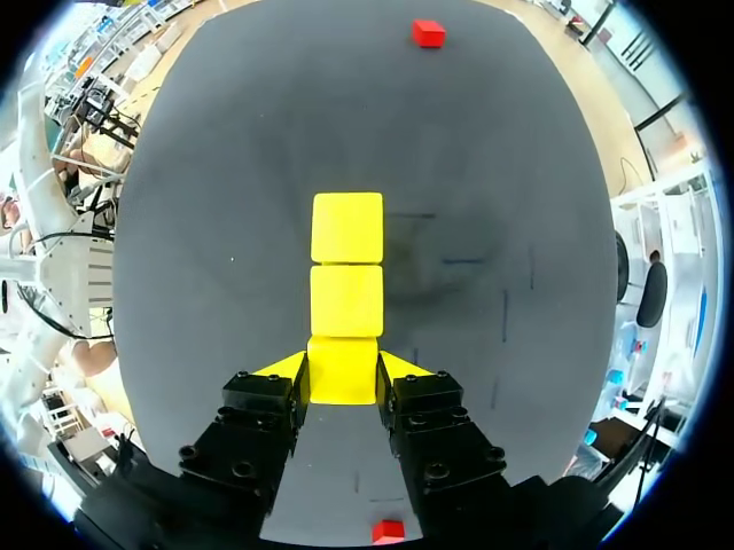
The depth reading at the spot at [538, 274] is 17 cm.
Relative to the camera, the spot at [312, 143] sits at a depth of 20 cm.
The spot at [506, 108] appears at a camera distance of 18 cm.
